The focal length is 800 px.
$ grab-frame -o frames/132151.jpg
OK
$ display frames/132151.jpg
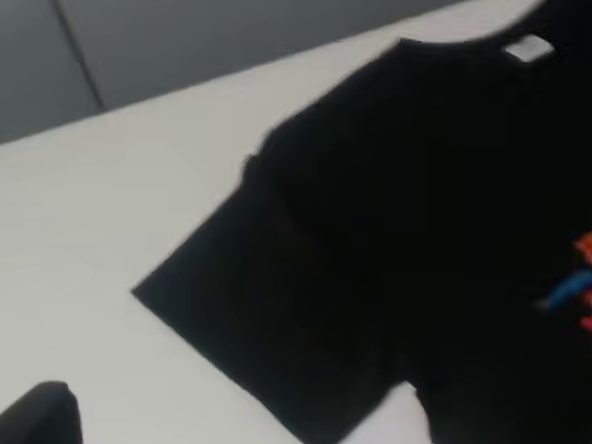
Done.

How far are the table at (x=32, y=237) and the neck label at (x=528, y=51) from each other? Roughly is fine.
39 cm

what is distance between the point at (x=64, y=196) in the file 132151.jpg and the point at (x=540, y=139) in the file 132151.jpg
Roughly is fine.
35 cm

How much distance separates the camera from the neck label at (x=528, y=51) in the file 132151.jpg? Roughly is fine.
60 cm

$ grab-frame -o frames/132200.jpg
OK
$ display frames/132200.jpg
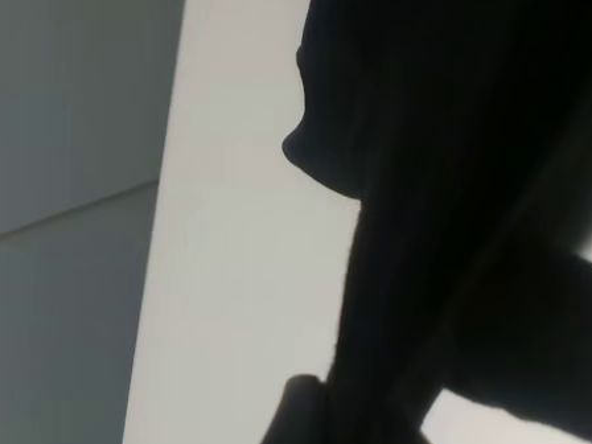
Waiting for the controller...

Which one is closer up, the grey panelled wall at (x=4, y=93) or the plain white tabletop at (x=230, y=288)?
the plain white tabletop

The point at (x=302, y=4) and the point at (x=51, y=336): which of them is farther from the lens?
the point at (x=51, y=336)

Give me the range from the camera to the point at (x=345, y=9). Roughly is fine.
32 cm

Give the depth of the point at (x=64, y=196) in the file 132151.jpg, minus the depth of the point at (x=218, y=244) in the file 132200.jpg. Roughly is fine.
17 cm

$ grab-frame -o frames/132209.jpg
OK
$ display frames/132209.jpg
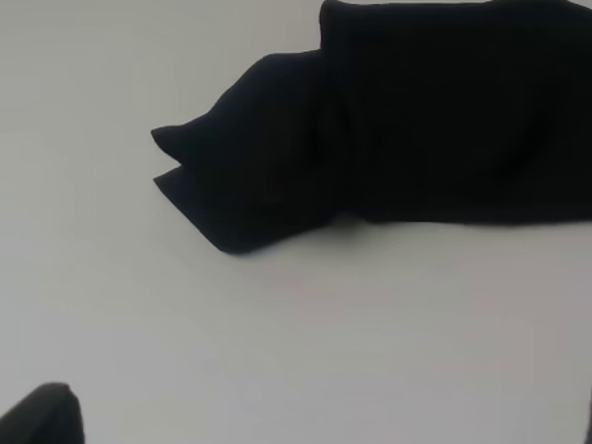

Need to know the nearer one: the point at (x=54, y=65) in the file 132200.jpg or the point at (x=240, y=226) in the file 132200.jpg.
the point at (x=240, y=226) in the file 132200.jpg

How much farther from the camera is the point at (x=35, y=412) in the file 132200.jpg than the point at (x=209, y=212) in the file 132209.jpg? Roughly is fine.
20 cm

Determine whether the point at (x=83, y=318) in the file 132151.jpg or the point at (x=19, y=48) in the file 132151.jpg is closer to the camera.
the point at (x=83, y=318) in the file 132151.jpg

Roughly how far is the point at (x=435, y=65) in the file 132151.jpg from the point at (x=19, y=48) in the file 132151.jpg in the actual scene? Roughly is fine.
38 cm

